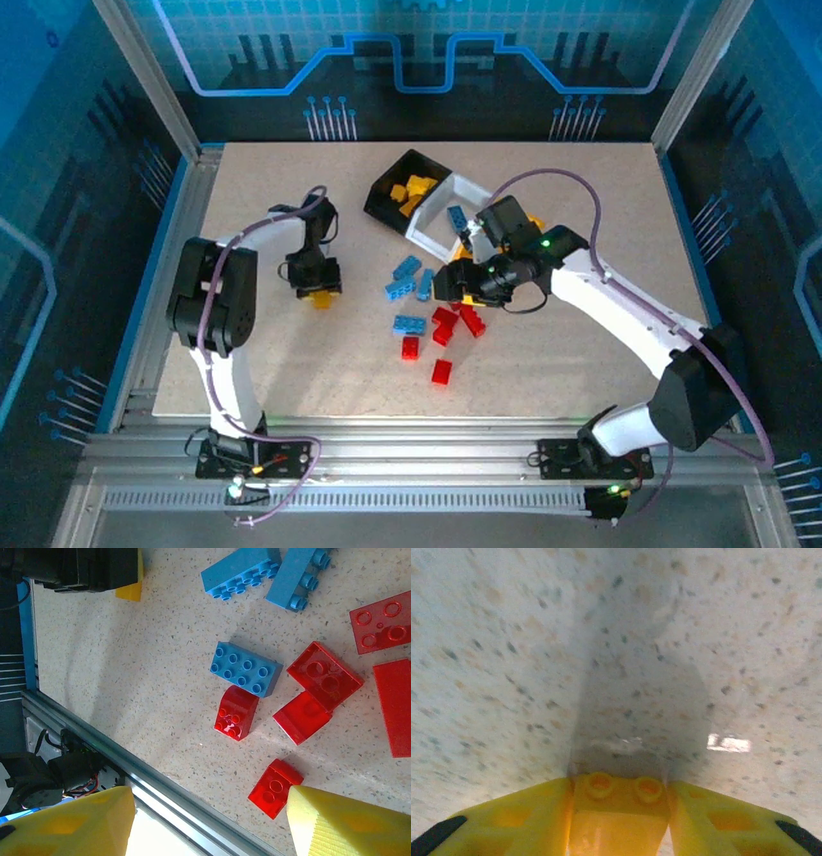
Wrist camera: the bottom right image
How far back from the lens is the yellow brick at pixel [617, 814]? approx. 7.6 cm
How far back from the lens is the spot at [447, 657]? approx. 6.9 cm
How far back from the lens is the spot at [650, 821]? approx. 7.7 cm
How far back from the lens is the spot at [799, 621]? approx. 6.7 cm
How far back from the lens is the spot at [653, 718]? approx. 7.9 cm
How far back from the lens is the spot at [655, 620]? approx. 6.6 cm
